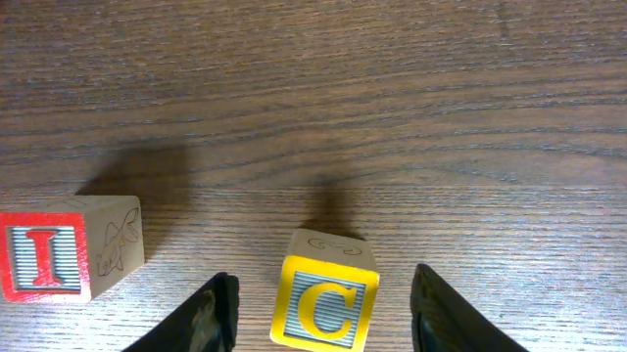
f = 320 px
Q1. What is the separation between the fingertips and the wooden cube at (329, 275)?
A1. 0.3 inches

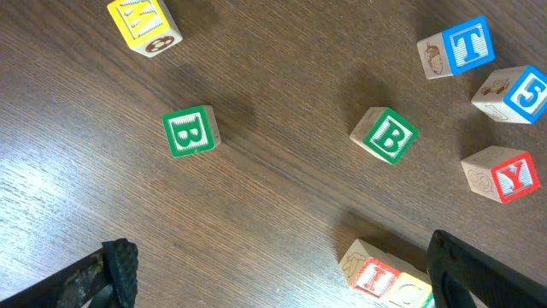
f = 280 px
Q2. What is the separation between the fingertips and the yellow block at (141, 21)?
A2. 6.4 inches

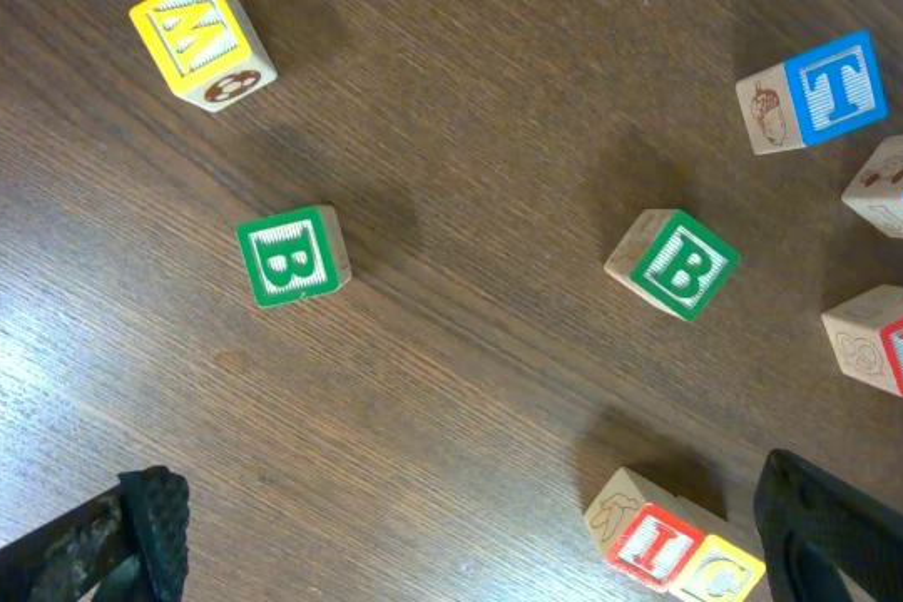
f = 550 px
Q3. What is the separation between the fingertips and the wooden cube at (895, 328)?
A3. 7.7 inches

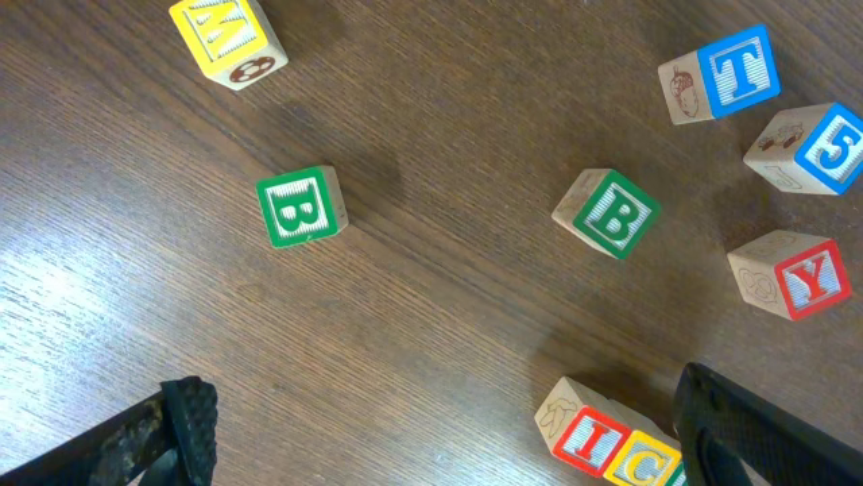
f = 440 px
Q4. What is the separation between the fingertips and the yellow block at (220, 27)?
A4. 6.5 inches

